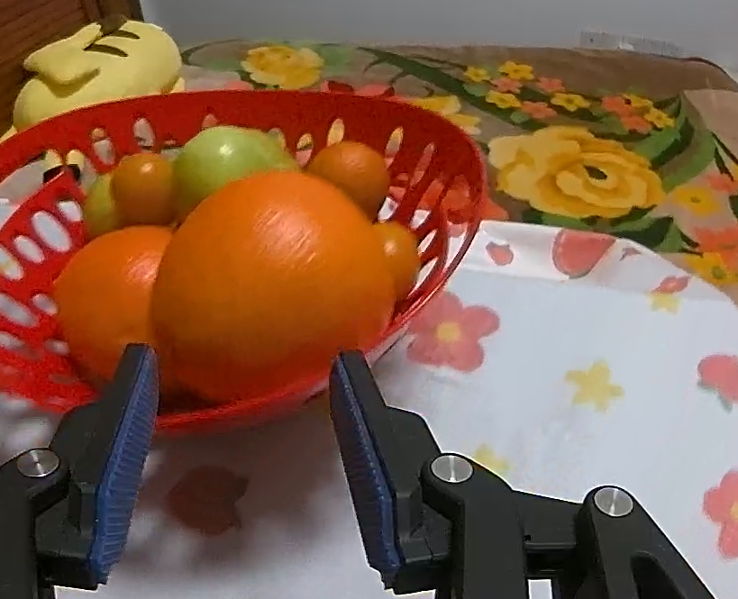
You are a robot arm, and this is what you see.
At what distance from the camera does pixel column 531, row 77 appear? Roughly 1.151 m.
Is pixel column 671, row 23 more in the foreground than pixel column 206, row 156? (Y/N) N.
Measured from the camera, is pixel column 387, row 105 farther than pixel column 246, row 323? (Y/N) Y.
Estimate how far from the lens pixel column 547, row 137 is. Roughly 0.979 m.
